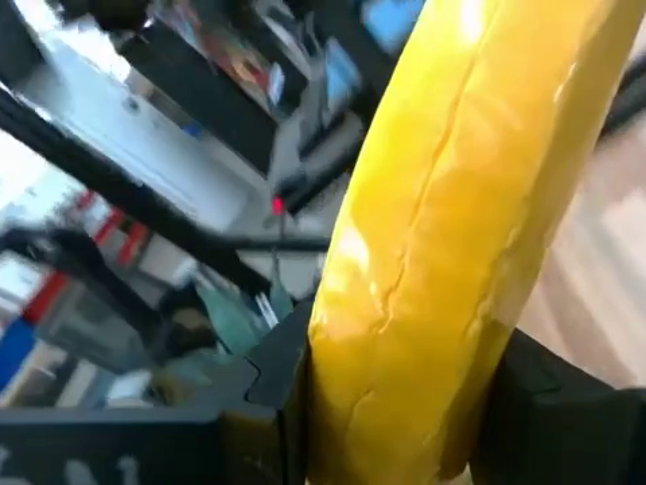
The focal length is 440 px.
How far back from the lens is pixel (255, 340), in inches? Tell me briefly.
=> The distance from the camera to pixel (255, 340) is 20.3 inches.
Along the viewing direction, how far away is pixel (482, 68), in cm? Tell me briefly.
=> The camera sees pixel (482, 68) at a depth of 7.7 centimeters.
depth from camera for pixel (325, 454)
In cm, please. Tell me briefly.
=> Measured from the camera, pixel (325, 454) is 8.4 centimeters away.
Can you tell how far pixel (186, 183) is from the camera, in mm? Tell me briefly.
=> Looking through the camera, pixel (186, 183) is about 3982 millimeters away.
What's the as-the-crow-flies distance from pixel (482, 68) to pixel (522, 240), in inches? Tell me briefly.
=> Measured point to point, pixel (482, 68) and pixel (522, 240) are 1.2 inches apart.
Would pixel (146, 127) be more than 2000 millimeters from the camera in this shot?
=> Yes
